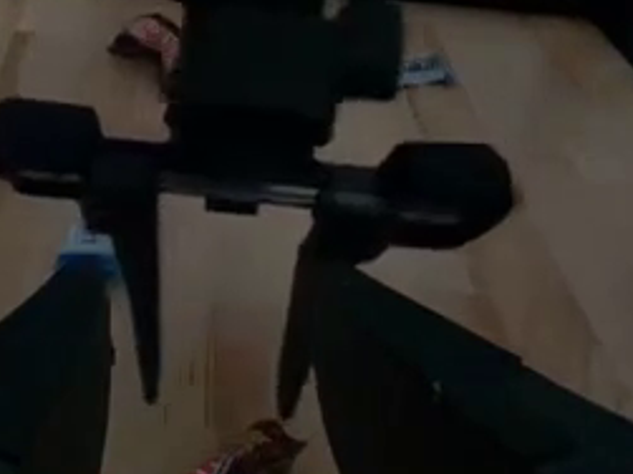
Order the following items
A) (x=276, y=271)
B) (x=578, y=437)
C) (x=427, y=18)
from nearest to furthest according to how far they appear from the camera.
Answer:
(x=578, y=437) → (x=276, y=271) → (x=427, y=18)

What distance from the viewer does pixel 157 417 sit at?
0.34 meters

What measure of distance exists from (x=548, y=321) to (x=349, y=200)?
0.584 feet

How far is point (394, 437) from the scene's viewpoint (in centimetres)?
8.3

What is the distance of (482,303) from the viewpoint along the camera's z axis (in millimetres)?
434

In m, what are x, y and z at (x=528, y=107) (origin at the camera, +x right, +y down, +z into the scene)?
(0.143, -0.092, 0.601)

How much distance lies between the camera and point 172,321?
1.238 feet

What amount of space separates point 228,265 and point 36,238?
9.8 cm

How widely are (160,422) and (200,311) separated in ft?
0.22

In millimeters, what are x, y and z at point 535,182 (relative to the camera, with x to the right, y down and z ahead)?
(129, -34, 528)

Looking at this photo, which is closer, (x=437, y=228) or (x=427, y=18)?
(x=437, y=228)

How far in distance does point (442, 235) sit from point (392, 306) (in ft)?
0.71

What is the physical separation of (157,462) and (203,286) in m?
0.10

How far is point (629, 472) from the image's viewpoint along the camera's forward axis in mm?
63

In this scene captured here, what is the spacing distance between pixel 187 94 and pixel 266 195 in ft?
0.17

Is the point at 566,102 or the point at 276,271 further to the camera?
the point at 566,102

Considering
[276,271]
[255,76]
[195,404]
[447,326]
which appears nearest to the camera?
[447,326]

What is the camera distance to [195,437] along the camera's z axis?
1.094 ft

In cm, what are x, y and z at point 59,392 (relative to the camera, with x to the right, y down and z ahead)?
(-2.2, 1.4, 6.9)

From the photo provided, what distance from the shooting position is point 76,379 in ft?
0.25

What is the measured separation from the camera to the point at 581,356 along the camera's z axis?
0.42 meters

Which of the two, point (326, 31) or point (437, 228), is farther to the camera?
point (437, 228)

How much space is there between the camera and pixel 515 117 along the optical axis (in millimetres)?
585
